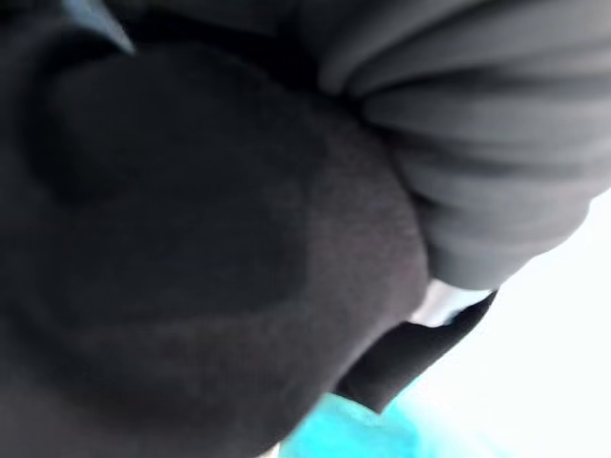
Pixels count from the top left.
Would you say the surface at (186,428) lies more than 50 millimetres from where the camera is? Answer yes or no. yes
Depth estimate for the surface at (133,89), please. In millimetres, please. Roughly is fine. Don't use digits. sixty-three millimetres
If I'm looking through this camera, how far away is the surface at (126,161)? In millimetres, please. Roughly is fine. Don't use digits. sixty millimetres
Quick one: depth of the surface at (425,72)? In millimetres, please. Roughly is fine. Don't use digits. seventy-five millimetres
